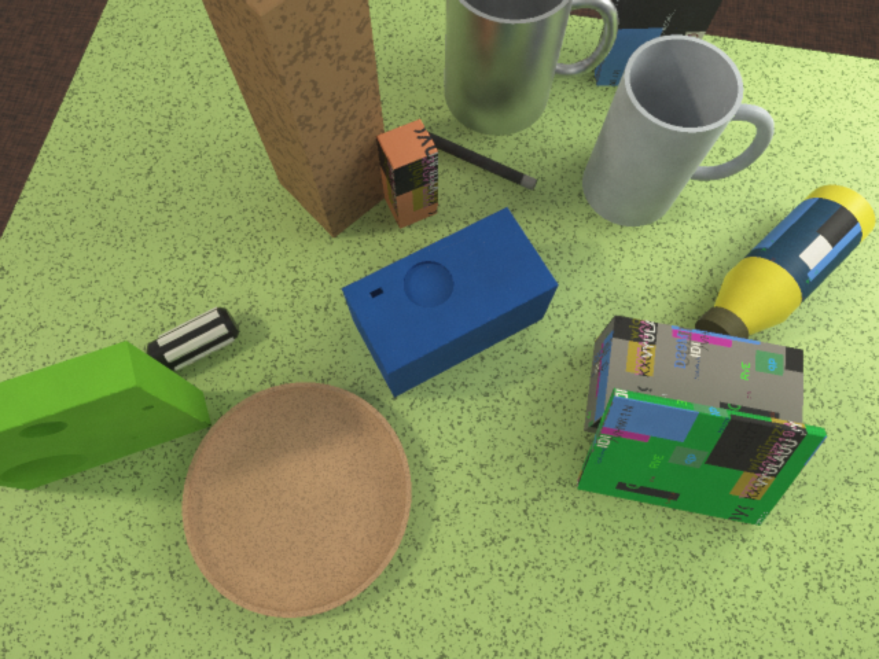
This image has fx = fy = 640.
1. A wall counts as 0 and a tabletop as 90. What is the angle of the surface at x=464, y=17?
~1°
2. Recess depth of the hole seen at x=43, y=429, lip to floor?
~6 millimetres
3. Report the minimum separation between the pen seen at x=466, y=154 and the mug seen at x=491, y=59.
~20 millimetres
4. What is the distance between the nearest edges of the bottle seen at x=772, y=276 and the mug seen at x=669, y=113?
~44 millimetres
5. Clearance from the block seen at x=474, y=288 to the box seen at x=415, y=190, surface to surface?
~46 millimetres
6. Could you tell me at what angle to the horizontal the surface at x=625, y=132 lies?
~90°
